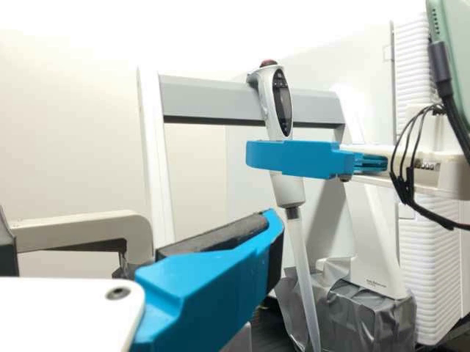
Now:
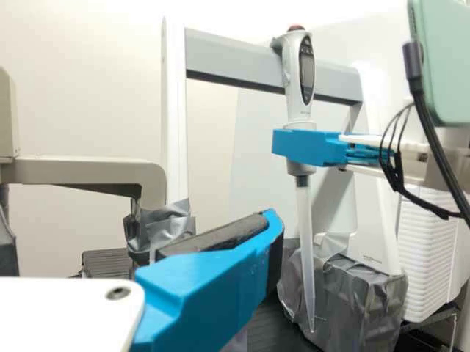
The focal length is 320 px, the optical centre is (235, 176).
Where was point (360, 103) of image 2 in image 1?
[342, 125]
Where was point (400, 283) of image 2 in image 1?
[408, 306]
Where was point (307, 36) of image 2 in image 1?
[279, 69]
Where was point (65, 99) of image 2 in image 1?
[57, 146]
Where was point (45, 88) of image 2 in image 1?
[36, 138]
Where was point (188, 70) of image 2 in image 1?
[165, 116]
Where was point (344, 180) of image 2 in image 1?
[338, 205]
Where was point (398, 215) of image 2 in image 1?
[397, 235]
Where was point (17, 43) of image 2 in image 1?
[5, 98]
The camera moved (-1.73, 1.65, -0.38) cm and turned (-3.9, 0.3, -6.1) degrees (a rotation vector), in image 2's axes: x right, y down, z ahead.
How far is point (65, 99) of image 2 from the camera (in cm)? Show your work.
Match in image 1: (57, 146)
Lens distortion: small
Without the rotation = (57, 146) rotated by (3.9, -0.3, 6.1) degrees = (58, 105)
Parallax in x = 58 - 65 = -7 px, too small to triangulate
Depth by eye ≈ 82.6 cm
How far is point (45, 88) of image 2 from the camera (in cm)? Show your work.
Match in image 1: (36, 138)
Lens distortion: small
Without the rotation = (36, 138) rotated by (3.9, -0.3, 6.1) degrees = (38, 94)
Parallax in x = 38 - 45 = -7 px, too small to triangulate
Depth by eye ≈ 80.6 cm
